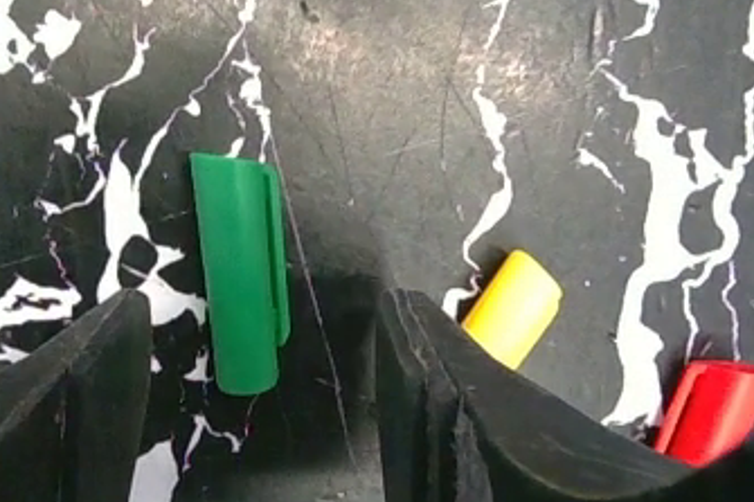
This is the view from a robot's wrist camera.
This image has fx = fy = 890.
If the yellow cap near (516, 309) and the green cap near (235, 192) traded places, would the yellow cap near (516, 309) then be on the right or left of the green cap near (235, 192) in the photo? -> left
Which side of the red cap near (721, 395) would I tap, left or right as seen in the image, to move it farther from the green cap near (235, 192)? -> left
To push the red cap near (721, 395) toward the yellow cap near (516, 309), which side of the red cap near (721, 395) does my hand go on, right or left, from the camera's view? -> right
